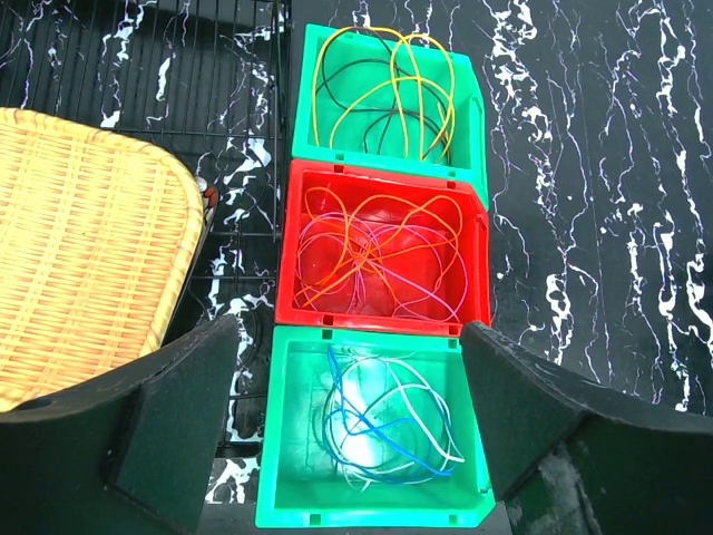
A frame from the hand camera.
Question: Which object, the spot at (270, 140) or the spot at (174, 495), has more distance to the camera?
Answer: the spot at (270, 140)

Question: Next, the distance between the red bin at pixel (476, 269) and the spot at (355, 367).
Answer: roughly 12.9 cm

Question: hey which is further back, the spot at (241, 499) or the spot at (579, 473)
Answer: the spot at (241, 499)

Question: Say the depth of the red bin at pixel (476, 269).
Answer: roughly 35.9 cm

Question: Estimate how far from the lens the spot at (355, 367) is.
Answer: roughly 36.1 cm

